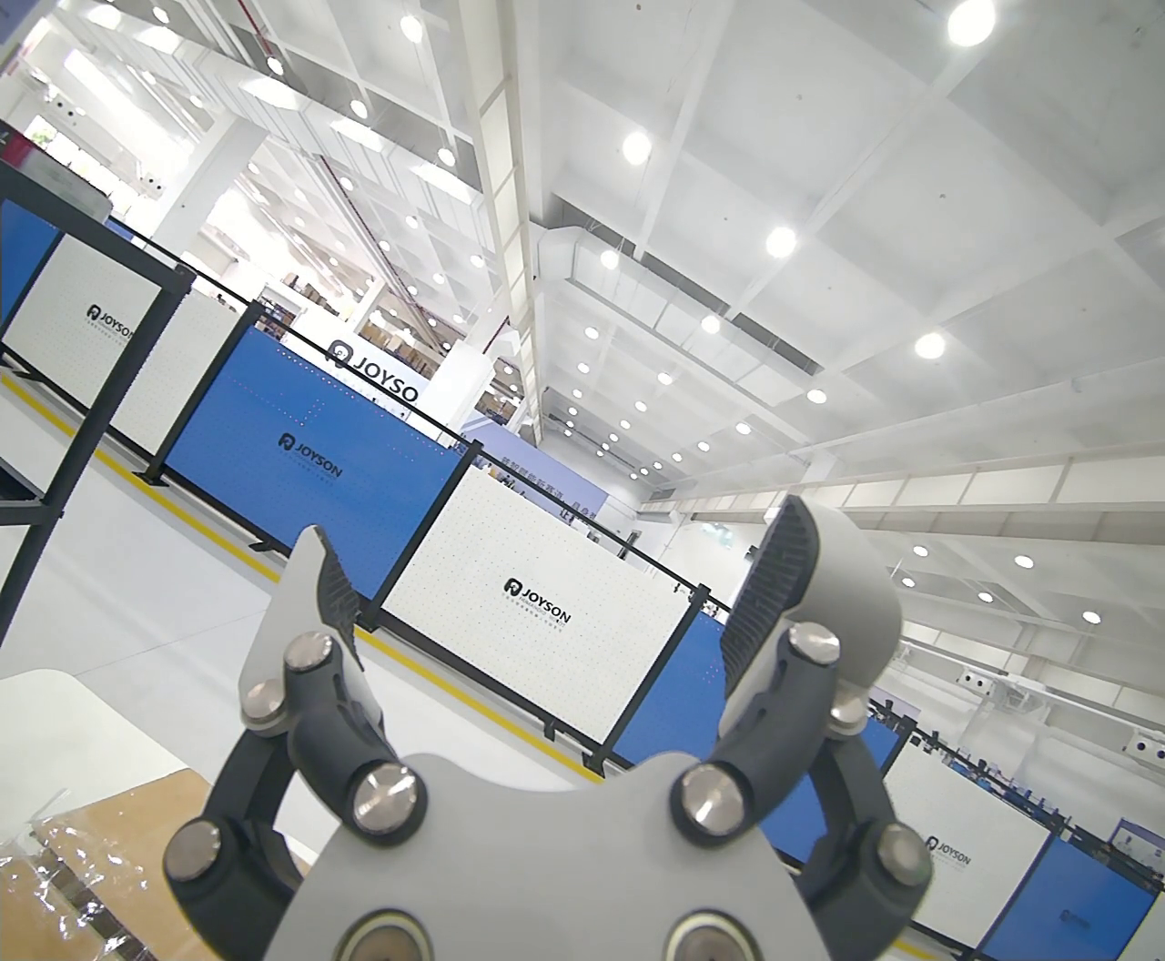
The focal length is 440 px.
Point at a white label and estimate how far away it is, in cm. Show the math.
Pixel: (515, 591)
Endpoints: (427, 535), (647, 670)
Size in the image = sqrt((647 - 427)**2 + (670 - 535)**2) = 258 px
Real size ~ 135.3 cm
Distance = focal length * real size / size in the image = 440 * 135.3 / 258 = 230.7 cm
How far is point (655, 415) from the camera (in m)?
7.047
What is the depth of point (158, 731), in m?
1.162
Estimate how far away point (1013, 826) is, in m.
2.318
